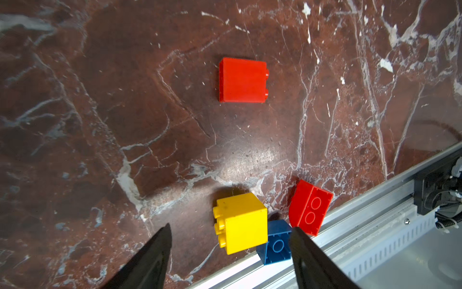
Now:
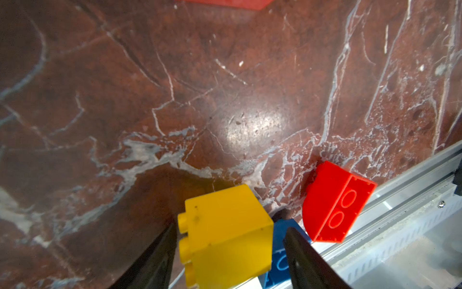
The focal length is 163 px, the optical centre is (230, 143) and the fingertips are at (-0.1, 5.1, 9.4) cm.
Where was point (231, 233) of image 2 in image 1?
[245, 213]
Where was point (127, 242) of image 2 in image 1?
[182, 224]
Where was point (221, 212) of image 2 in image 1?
[238, 204]
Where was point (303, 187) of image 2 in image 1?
[288, 198]
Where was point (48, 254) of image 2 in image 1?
[144, 226]
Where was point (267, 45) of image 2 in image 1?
[261, 117]
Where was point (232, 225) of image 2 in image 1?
[245, 209]
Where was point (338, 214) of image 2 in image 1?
[310, 213]
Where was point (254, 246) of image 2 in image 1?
[257, 222]
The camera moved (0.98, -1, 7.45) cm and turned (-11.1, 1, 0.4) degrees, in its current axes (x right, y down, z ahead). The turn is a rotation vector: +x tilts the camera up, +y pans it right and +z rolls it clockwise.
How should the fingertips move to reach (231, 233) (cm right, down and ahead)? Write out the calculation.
Same point in image 1: (245, 213)
Lens distortion: small
Corrected for the turn = (245, 213) rotated by (11.1, -1, -0.4) degrees = (242, 178)
Shift in y = 178 - 233 = -55 px
Pixels from centre = 178 - 143 = 35 px
Depth = (focal length * move down - pixels from centre * move ahead) / shift = (163 * (-1) - 35 * 7.45) / (-55) = (-163 - 260.75) / (-55) = -423.75 / (-55) = 7.7 cm
Right of the camera: about 0.1 cm
Down from the camera: about 4.0 cm
From the fingertips = (right, down, depth) - fingertips = (0.1, 4.0, 7.7) - (-0.1, 5.1, 9.4) = (0.2, -1.1, -1.7) cm
Between the fingers? maybe
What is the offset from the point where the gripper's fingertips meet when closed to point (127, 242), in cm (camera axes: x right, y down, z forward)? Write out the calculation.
Same point in image 1: (182, 224)
Lens distortion: small
Corrected for the turn = (182, 224) rotated by (11.1, -1, -0.4) degrees = (183, 188)
Shift in x = 183 - 127 = 56 px
Pixels from centre = 183 - 230 = -47 px
Depth = (focal length * move right - pixels from centre * move ahead) / shift = (163 * 0.98 - (-47) * 7.45) / 56 = (159.74 - (-350.15)) / 56 = 509.89 / 56 = 9.1 cm
Right of the camera: about -5.8 cm
Down from the camera: about 5.2 cm
From the fingertips = (right, down, depth) - fingertips = (-5.8, 5.2, 9.1) - (-0.1, 5.1, 9.4) = (-5.7, 0.1, -0.3) cm
Between the fingers? no
